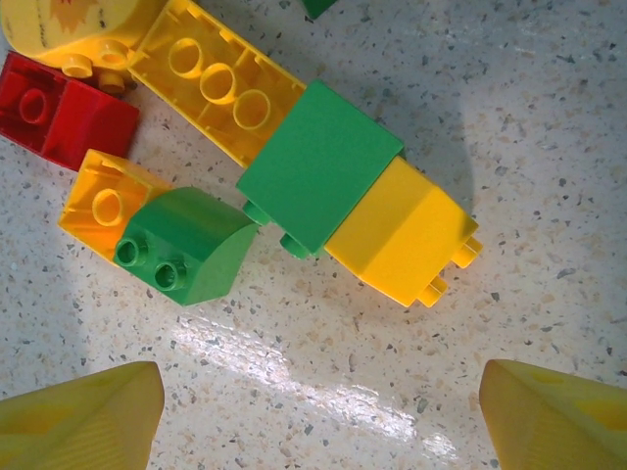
What is the distance between the camera and the legos located at (319,166)? Use cm. Tell me briefly. Maybe 10.4 centimetres.
Ranking the spot at (307,180) and the spot at (401,52) by distance from the camera, which comes out farther? Tell me briefly. The spot at (401,52) is farther.
Please determine how far apart the legos located at (319,166) and the table located at (549,147) are. Use cm. Tell me briefly. The distance is about 7.3 centimetres.
What is the range offset of the spot at (18,179) behind the spot at (407,80)? Use cm. Tell me briefly. Around 4.7 centimetres deeper.
Estimate the true distance between the spot at (401,52) and the spot at (544,164). Use cm. Tell me briefly. It comes to 5.9 centimetres.
